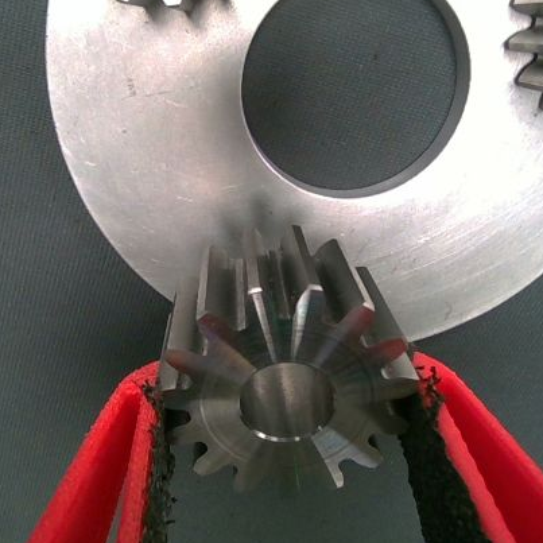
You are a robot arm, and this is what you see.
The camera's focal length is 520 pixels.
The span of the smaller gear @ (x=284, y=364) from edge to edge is 3.9 cm.
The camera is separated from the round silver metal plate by 12.7 cm.
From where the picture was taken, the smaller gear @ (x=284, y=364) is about 8.2 cm away.
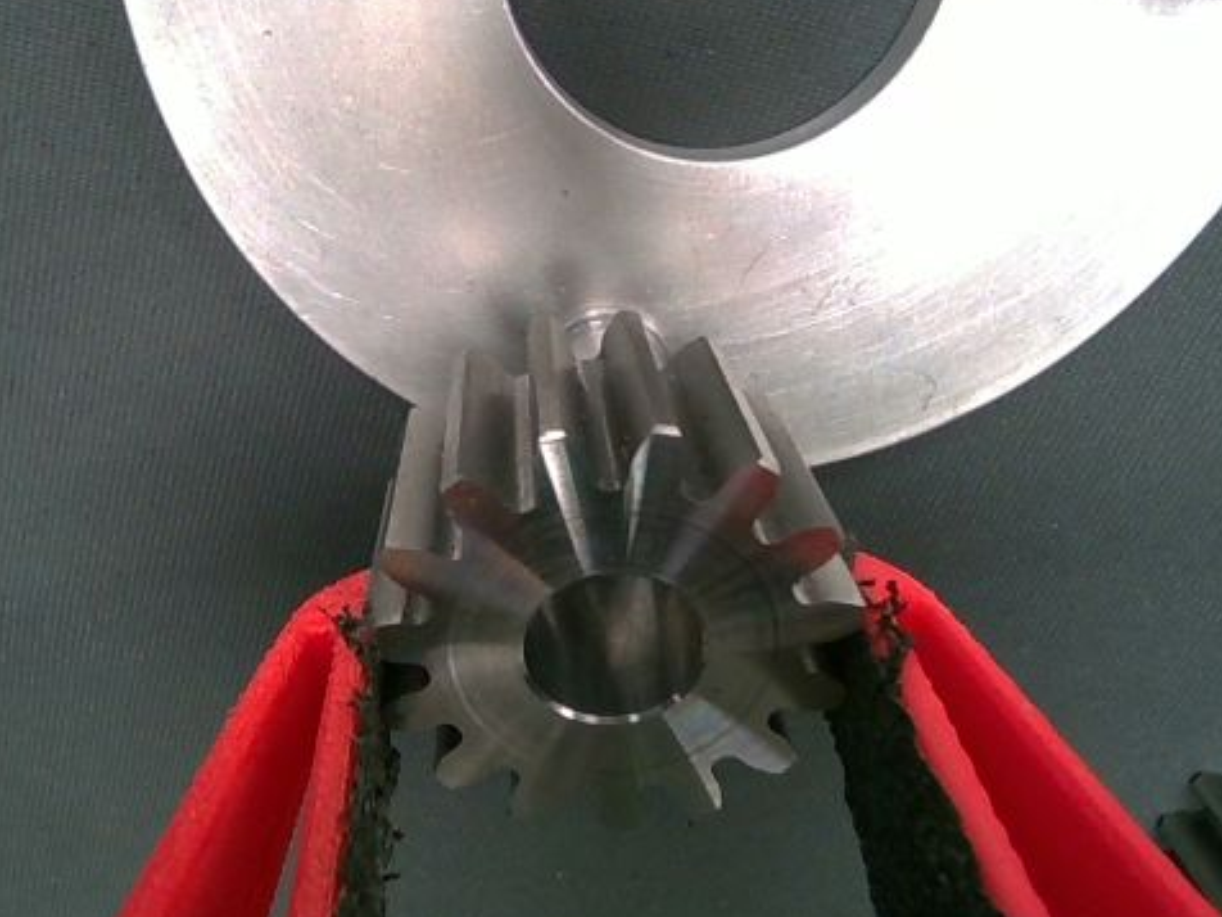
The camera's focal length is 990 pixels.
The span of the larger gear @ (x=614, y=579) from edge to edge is 3.8 cm.
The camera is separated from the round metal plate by 12.1 cm.
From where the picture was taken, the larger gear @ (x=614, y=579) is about 8.3 cm away.
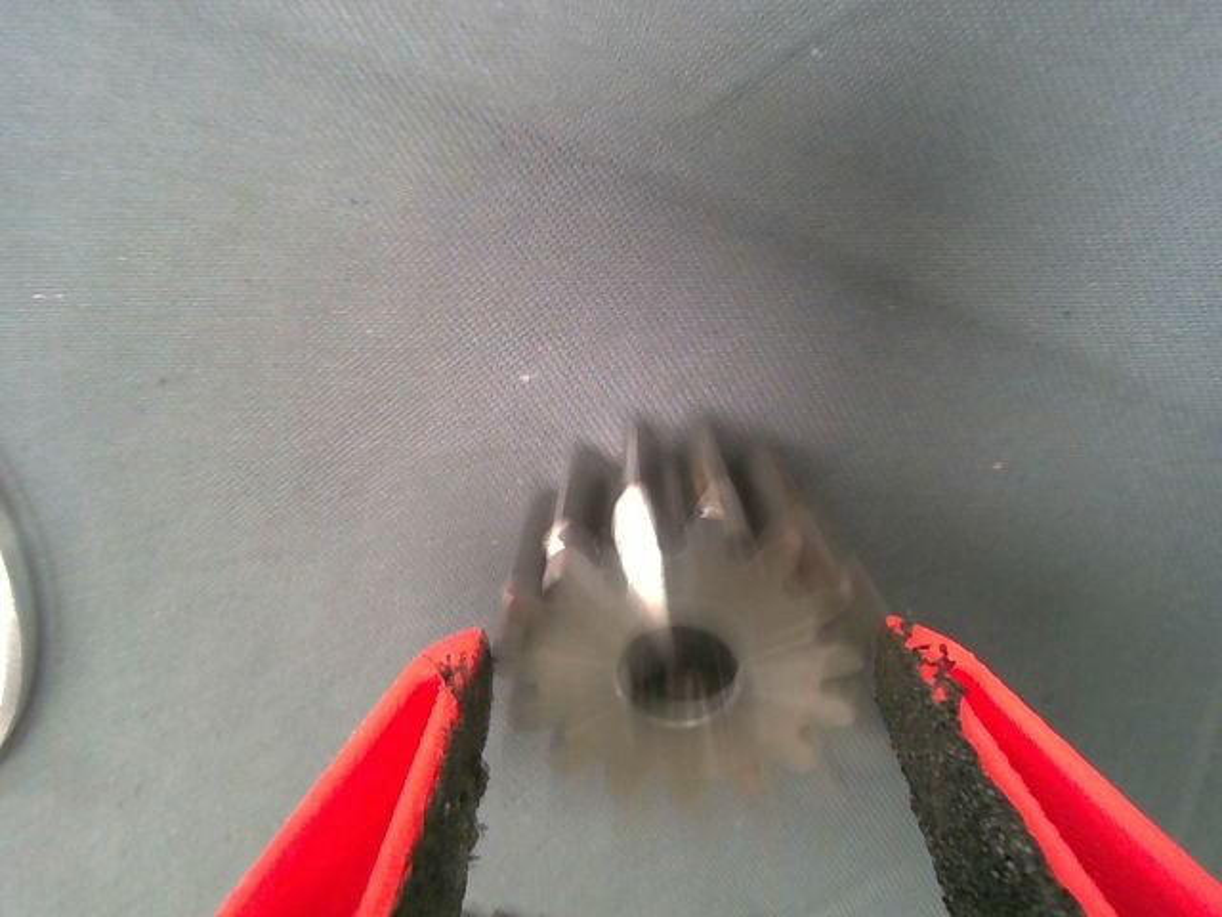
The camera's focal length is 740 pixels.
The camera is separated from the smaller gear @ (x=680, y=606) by 8.7 cm.
